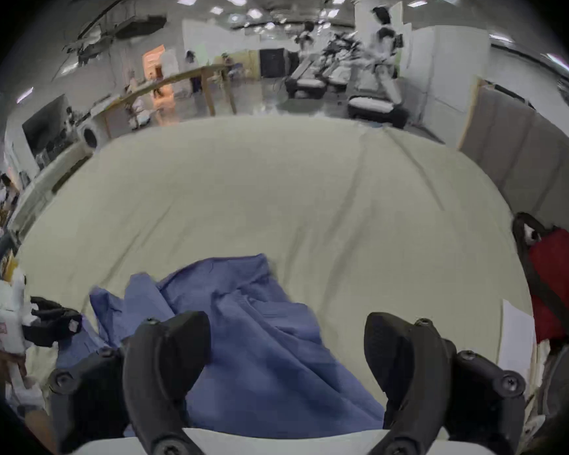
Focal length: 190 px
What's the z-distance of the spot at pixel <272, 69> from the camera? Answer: 541.9 centimeters, roughly.
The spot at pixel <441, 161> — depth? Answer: The depth is 42.7 centimeters.
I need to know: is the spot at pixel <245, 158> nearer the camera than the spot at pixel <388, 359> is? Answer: No
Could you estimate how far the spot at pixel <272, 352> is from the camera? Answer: 15.3 centimeters or so.
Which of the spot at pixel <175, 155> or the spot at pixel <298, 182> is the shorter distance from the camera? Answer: The spot at pixel <298, 182> is closer to the camera.
